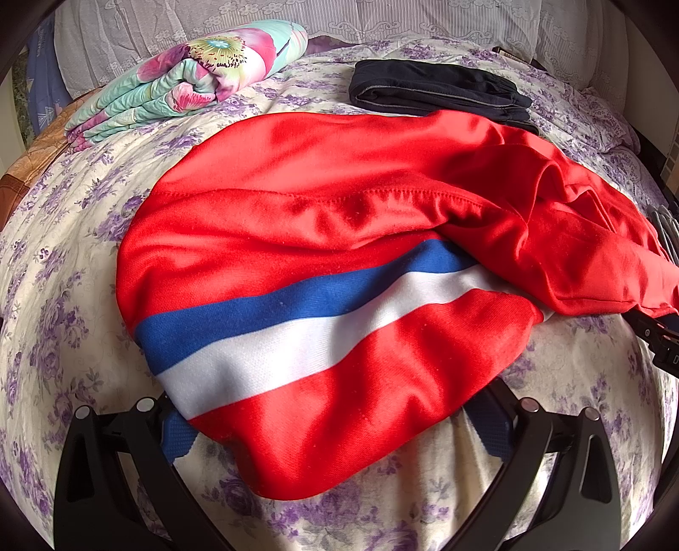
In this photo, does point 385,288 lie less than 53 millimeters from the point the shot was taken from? No
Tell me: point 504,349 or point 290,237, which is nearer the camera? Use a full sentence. In the comparison between point 504,349 and point 290,237, the closer to the camera is point 504,349.
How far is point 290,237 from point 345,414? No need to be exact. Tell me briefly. Point 290,237 and point 345,414 sit about 66 millimeters from each other.
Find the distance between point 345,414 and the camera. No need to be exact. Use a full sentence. The distance from the camera to point 345,414 comes out to 64 millimeters.
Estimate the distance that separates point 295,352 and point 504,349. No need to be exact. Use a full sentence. A string stretched from point 295,352 to point 504,349 would measure 70 millimeters.
